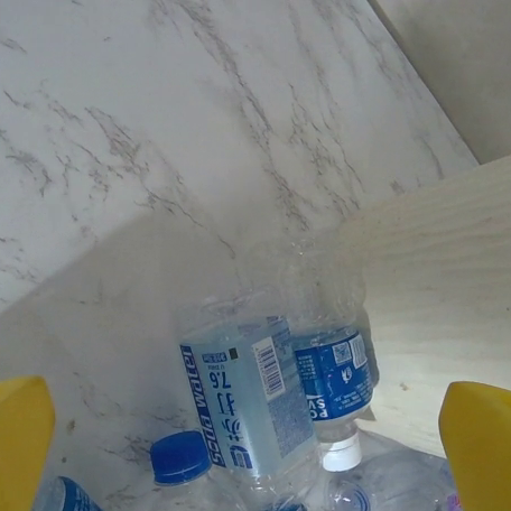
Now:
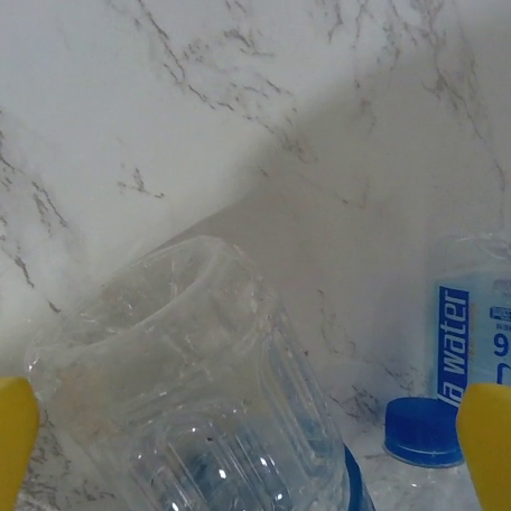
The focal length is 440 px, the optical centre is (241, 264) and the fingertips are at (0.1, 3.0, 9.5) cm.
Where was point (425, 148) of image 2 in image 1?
[149, 246]
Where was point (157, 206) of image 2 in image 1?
out of view
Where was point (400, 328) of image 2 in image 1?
[162, 383]
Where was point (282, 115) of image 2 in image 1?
[11, 257]
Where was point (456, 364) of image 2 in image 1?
[201, 400]
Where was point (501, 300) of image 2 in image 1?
[206, 349]
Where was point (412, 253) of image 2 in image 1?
[157, 325]
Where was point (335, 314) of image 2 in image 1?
[94, 386]
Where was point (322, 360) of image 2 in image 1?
[89, 424]
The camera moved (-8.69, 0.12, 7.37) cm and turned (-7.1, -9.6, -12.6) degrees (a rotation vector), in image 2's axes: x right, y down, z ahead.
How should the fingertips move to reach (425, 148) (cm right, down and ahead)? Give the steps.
In image 1: (149, 246)
Lens distortion: small
Corrected for the turn = (149, 246) rotated by (7.1, 9.6, 12.6) degrees = (235, 180)
Parallax in x = 235 − 425 = -190 px
Pixels from centre = 235 − 241 = -6 px
Depth = (focal length × move right − pixels from centre × move ahead) / parallax = (440 × (-8.69) − (-6) × 7.37) / (-190) = (-3823.6 − (-44.22)) / (-190) = -3779.38 / (-190) = 19.9 cm
Right of the camera = (x − centre x) × depth / focal length = (425 − 241) × 19.9 / 440 = 8.3 cm
Down from the camera = (y − centre y) × depth / focal length = (148 − 264) × 19.9 / 440 = -5.2 cm
From the fingertips = (right, down, depth) − fingertips = (8.3, -5.2, 19.9) − (0.1, 3.0, 9.5) = (8.2, -8.2, 10.4) cm
Between the fingers? no
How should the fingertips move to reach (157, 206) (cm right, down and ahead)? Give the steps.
In image 1: out of view, so can't triangulate
Depth ≈ 14.0 cm
Right of the camera = (x − centre x) × depth / focal length = (157 − 241) × 14.0 / 440 = -2.7 cm
Down from the camera = (y − centre y) × depth / focal length = (206 − 264) × 14.0 / 440 = -1.8 cm
From the fingertips = (right, down, depth) − fingertips = (-2.7, -1.8, 14.0) − (0.1, 3.0, 9.5) = (-2.8, -4.8, 4.5) cm
Between the fingers? no
